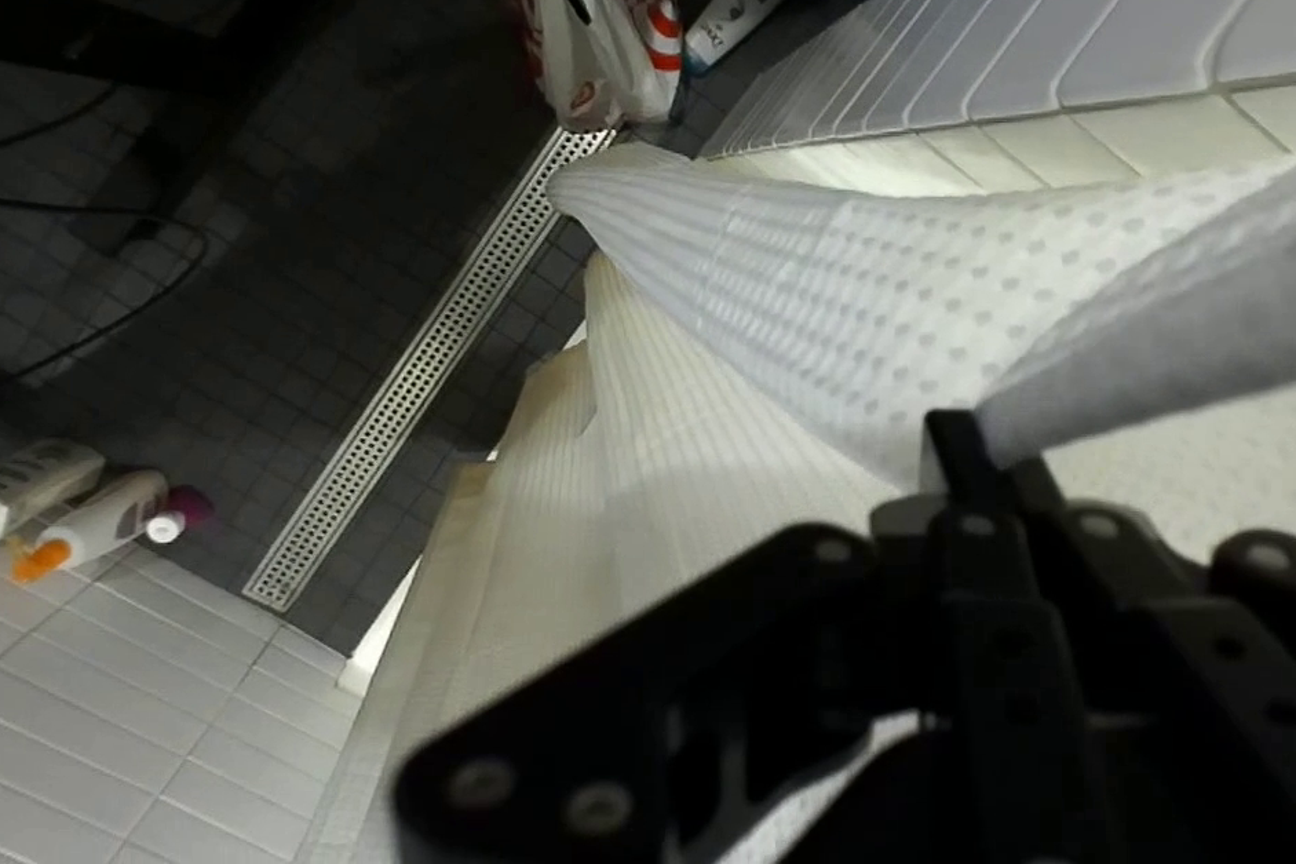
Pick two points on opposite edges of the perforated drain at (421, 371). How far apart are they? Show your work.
Physical span ~ 83.9 cm
Endpoints: (264, 603), (584, 134)
Apparent span = sqrt((584 - 264)**2 + (603 - 134)**2) = 568 px
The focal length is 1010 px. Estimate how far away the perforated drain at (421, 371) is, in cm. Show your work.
Distance = focal length * physical span / apparent span = 1010 * 83.9 / 568 = 149.2 cm
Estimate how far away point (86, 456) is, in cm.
140.6
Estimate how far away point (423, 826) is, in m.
0.077
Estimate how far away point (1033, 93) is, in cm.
30.4
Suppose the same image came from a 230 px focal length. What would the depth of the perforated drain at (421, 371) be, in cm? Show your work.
Distance = focal length * physical span / apparent span = 230 * 83.9 / 568 = 34.0 cm
